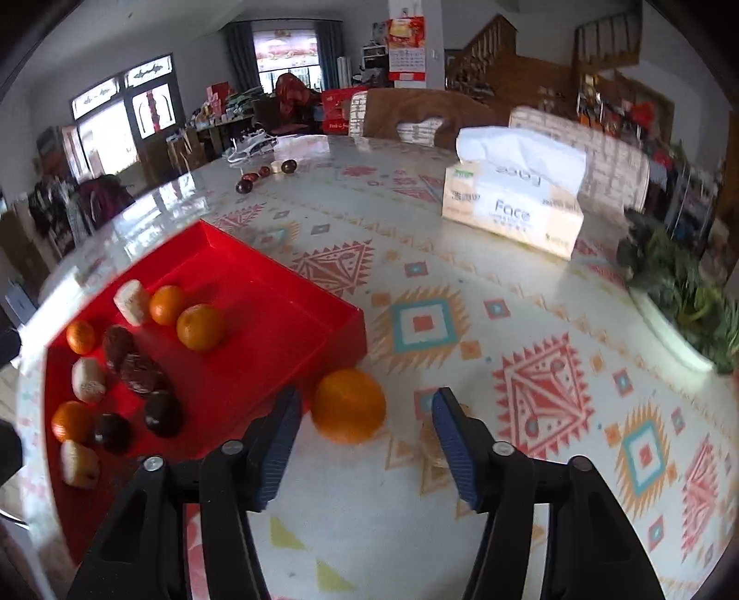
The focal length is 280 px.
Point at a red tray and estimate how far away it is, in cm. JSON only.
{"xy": [291, 332], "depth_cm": 18.1}
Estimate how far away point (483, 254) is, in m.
0.234
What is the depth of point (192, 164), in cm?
312.8
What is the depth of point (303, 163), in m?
0.466
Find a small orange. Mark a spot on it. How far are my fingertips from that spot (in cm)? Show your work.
Where the fingertips would meet: at (367, 396), depth ~ 12.9 cm
Small orange: at (347, 409), depth ~ 11.7 cm
Ahead = object depth - fingertip depth = 11.7 - 12.9 = -1.2 cm
Right of the fingertips ~ -0.9 cm
Down from the fingertips ~ 0.2 cm
Total distance = sqrt(ahead**2 + right**2 + down**2) = sqrt((-1.2)**2 + (-0.9)**2 + 0.2**2) = 1.5 cm
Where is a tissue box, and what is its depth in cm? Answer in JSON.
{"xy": [506, 201], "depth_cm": 22.0}
